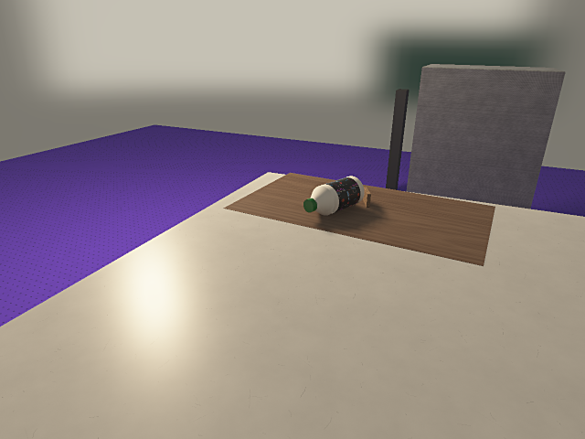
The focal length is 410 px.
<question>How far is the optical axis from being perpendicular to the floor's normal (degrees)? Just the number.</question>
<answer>23</answer>
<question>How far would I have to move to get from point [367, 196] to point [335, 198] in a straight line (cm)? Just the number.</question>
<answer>10.8</answer>
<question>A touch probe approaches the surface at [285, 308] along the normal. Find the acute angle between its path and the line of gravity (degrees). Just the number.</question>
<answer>0</answer>
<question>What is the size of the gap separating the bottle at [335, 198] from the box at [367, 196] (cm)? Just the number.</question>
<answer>0.7</answer>
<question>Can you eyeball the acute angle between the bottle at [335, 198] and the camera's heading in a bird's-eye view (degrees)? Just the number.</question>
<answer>45</answer>
